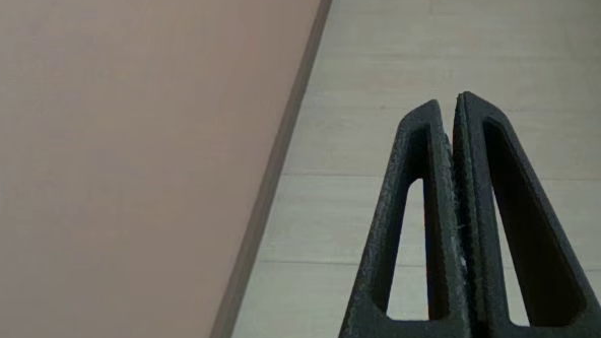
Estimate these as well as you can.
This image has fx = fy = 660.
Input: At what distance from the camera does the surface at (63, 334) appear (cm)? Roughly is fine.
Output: 53 centimetres
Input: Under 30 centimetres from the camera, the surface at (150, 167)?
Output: No
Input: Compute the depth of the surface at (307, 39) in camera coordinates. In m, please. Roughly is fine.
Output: 1.35 metres
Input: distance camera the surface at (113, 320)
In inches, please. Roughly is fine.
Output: 24 inches
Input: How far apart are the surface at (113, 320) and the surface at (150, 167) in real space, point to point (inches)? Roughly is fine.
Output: 6 inches
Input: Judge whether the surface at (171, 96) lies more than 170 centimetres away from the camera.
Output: No
